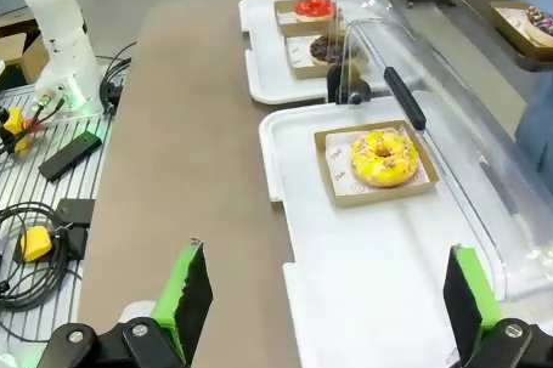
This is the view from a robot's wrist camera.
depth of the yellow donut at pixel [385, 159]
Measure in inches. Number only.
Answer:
22.9
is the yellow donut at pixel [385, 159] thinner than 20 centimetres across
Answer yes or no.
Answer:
Yes.
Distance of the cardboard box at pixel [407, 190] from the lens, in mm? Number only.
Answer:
566
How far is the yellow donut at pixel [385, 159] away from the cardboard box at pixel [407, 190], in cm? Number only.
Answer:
5.0
